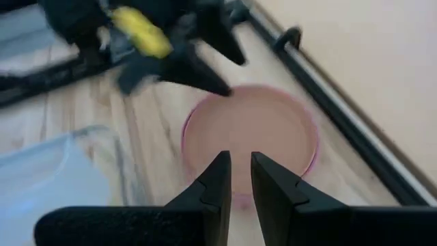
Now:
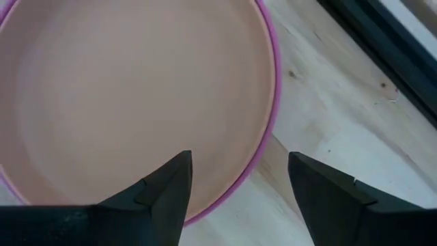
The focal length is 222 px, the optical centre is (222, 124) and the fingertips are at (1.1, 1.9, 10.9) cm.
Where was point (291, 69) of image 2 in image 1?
[324, 160]
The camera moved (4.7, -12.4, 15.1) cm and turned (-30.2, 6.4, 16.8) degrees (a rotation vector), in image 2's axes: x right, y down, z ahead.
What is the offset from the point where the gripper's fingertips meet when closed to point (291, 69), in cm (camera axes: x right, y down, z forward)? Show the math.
In image 1: (324, 160)
Lens distortion: small
Without the rotation = (324, 160) rotated by (30.2, -6.4, -16.8) degrees = (291, 11)
Shift in y = 11 - 69 = -58 px
Pixels from centre = 11 - 124 = -113 px
Depth = (focal length · move down - pixels from centre · move ahead) / shift = (222 · (-12.4) - (-113) · 15.1) / (-58) = (-2752.8 - (-1706.3)) / (-58) = -1046.5 / (-58) = 18.0 cm
Right of the camera ≈ 5.7 cm
Down from the camera ≈ -4.5 cm
Offset = (right, down, depth) - fingertips = (5.7, -4.5, 18.0) - (1.1, 1.9, 10.9) = (4.6, -6.4, 7.1) cm
Would closing now pinch that exact spot? no
